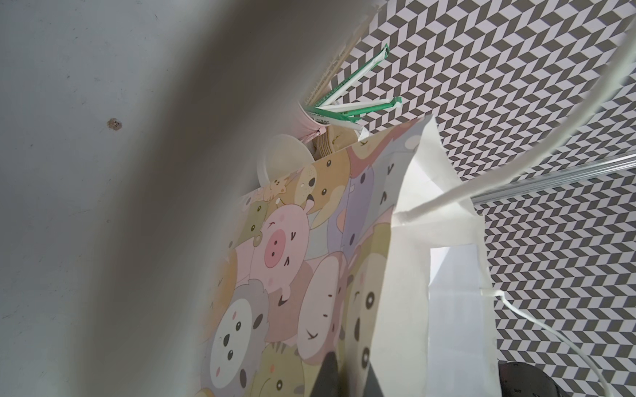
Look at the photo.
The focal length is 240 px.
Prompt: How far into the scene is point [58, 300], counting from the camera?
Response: approximately 213 millimeters

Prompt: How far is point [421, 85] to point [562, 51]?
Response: approximately 271 millimeters

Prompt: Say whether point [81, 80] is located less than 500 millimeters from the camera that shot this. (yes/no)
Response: yes

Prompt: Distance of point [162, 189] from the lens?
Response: approximately 295 millimeters

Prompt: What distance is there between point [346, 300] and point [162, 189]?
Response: approximately 275 millimeters

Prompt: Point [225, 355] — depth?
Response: approximately 173 millimeters

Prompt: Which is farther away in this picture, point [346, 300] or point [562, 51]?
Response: point [562, 51]

